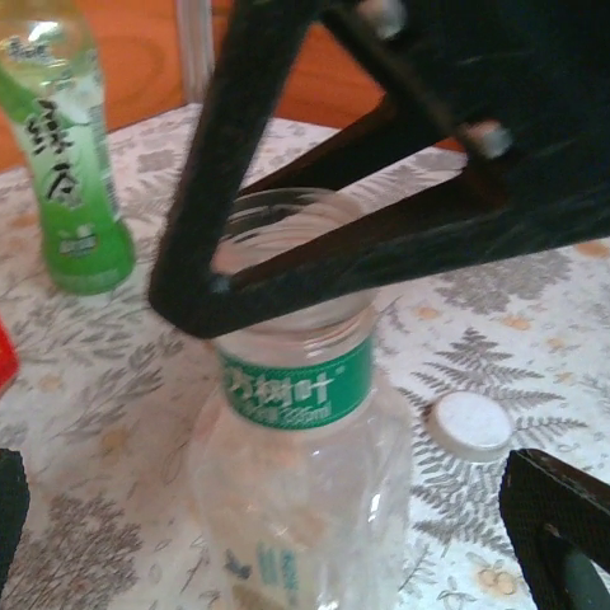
Query: If the robot grabbed the labelled bottle at [299, 454] when it meant to grab the green bottle at [37, 43], did it err to the left or right?
Result: right
Query: Pulled directly away from the camera, would the green bottle at [37, 43] lead the way ahead of the labelled bottle at [299, 454]?
Result: yes
Query: If a robot sorting these two by position mixed up its rule and ordered them right-to-left instead of left-to-right, which comes first, the green bottle at [37, 43] or the labelled bottle at [299, 454]?
Result: the labelled bottle
Query: If the labelled bottle at [299, 454] were moved to exactly where the green bottle at [37, 43] is, would it look smaller in the photo?
Result: yes
